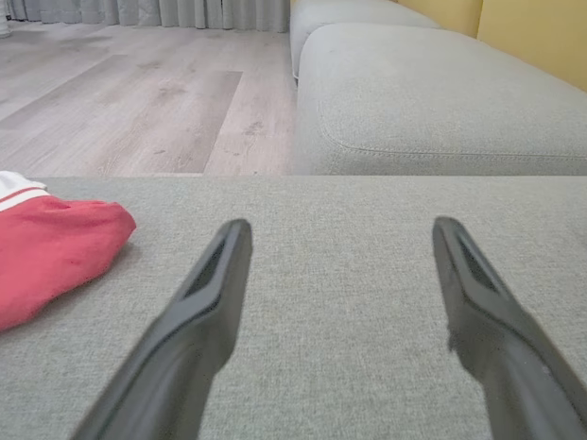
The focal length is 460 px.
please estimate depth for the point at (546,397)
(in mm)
~63 mm

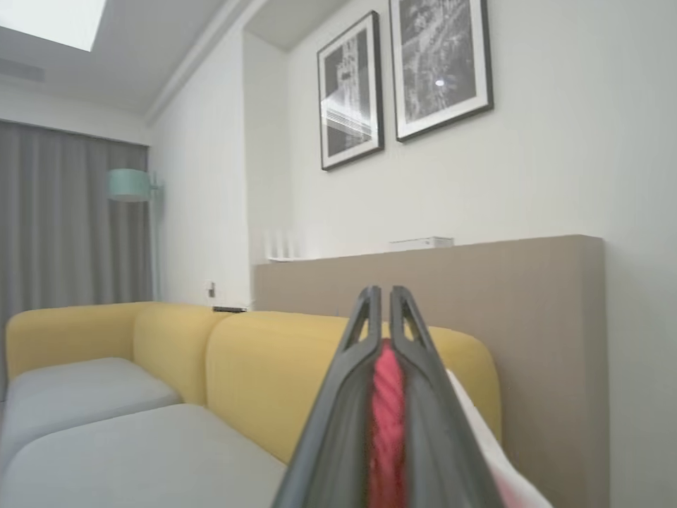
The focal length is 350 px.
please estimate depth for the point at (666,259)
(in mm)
~742 mm

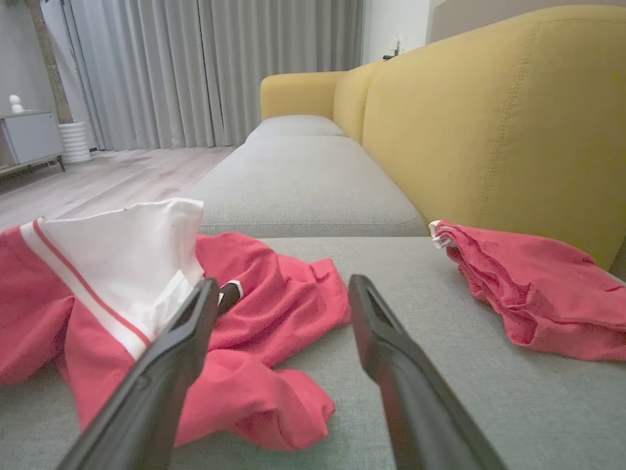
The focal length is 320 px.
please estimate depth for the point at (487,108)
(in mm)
~571 mm

